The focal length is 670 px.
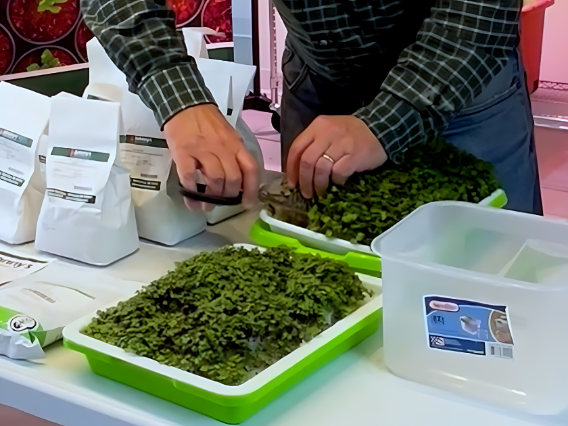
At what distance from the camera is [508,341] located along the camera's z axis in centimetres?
62

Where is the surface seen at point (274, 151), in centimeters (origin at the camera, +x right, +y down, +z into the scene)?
(-4, -25, 271)

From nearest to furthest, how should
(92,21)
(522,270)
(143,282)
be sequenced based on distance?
(522,270), (143,282), (92,21)

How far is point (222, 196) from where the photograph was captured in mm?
935

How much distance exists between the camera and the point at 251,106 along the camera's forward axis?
2.87 meters

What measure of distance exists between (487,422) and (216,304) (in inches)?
11.1

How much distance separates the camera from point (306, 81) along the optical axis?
1.30 m

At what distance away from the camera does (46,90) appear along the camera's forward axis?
57.8 inches

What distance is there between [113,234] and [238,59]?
1700 millimetres

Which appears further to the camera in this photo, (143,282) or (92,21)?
(92,21)

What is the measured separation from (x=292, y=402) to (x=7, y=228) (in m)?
0.59

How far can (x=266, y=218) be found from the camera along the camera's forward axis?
96 centimetres

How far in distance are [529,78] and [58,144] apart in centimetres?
210

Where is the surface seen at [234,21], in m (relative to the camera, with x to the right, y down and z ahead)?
(-0.18, -0.70, 2.45)

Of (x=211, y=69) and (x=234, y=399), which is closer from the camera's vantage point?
(x=234, y=399)

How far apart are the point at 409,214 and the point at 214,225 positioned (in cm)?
39

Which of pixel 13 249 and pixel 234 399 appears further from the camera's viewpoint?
pixel 13 249

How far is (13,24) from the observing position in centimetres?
160

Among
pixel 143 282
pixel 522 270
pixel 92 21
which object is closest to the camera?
pixel 522 270

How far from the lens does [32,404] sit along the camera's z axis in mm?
672

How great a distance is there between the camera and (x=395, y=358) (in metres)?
0.68

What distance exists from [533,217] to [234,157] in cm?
40

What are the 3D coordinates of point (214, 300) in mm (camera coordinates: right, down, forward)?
(-71, 90, 688)
